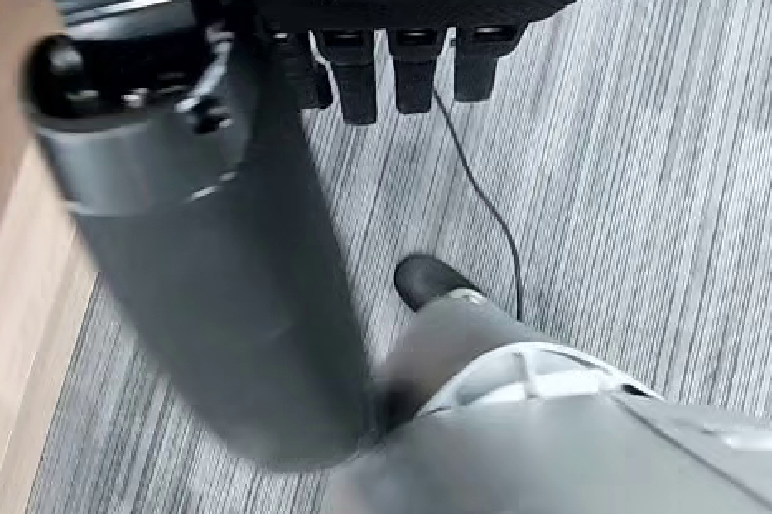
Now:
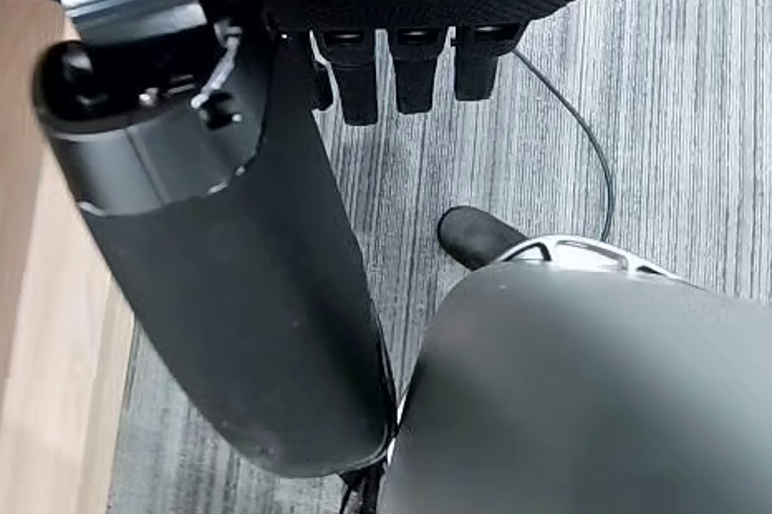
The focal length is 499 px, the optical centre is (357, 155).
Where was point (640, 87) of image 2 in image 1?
[607, 149]
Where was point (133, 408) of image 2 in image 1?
[77, 373]
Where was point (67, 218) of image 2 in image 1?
[42, 187]
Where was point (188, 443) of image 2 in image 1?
[119, 415]
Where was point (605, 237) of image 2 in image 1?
[544, 297]
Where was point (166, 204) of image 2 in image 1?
on the gripper
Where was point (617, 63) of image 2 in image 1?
[586, 123]
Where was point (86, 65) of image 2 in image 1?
on the gripper
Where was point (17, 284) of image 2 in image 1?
out of view
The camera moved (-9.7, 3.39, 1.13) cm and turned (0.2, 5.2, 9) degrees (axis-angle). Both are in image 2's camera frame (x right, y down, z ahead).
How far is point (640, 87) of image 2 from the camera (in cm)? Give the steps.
Same point in image 1: (607, 149)
Lens distortion: small
Without the rotation = (607, 149) rotated by (-0.2, -5.2, -9) degrees = (549, 117)
Shift in x = 549 - 640 = -91 px
Pixels from centre = 549 - 357 = 192 px
Depth = (focal length * move right - pixels from centre * move ahead) / shift = (499 * (-9.7) - 192 * 1.13) / (-91) = (-4840.3 - 216.96) / (-91) = -5057.26 / (-91) = 55.6 cm
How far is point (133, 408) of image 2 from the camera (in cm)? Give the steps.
Same point in image 1: (77, 373)
Lens distortion: small
Without the rotation = (77, 373) rotated by (-0.2, -5.2, -9) degrees = (55, 434)
Shift in x = 55 - 133 = -78 px
Pixels from centre = 55 - 357 = -302 px
Depth = (focal length * move right - pixels from centre * move ahead) / shift = (499 * (-9.7) - (-302) * 1.13) / (-78) = (-4840.3 - (-341.26)) / (-78) = -4499.04 / (-78) = 57.7 cm
